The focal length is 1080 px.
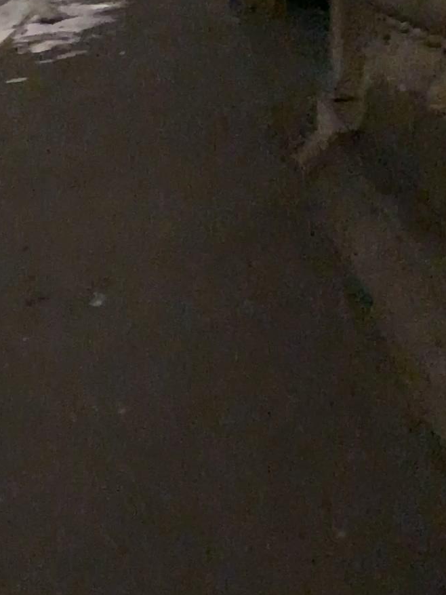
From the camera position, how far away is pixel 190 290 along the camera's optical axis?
3.89m

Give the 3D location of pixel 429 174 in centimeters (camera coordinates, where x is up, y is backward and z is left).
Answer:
(36, -326, -60)

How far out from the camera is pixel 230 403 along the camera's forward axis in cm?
304

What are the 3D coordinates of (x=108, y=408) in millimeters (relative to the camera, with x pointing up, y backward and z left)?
(-315, -3074, 328)

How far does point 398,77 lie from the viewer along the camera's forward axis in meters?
3.76

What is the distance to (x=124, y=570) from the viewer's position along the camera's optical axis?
2284mm

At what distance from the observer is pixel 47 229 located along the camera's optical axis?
15.8 ft

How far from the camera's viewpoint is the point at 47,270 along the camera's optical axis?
14.0 feet

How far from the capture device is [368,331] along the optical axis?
3.29 metres

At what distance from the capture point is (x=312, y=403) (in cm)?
297

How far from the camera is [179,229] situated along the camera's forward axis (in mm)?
4569
